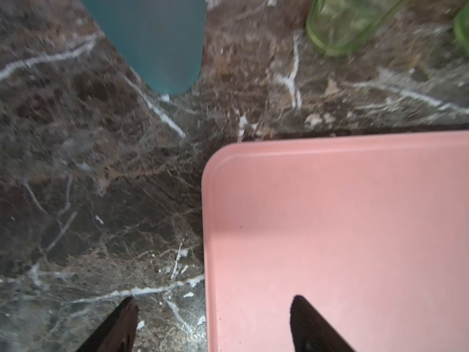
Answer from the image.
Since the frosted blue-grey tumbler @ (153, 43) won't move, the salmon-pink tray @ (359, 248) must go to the left in the image to meet it.
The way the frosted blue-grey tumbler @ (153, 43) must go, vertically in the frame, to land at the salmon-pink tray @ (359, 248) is down.
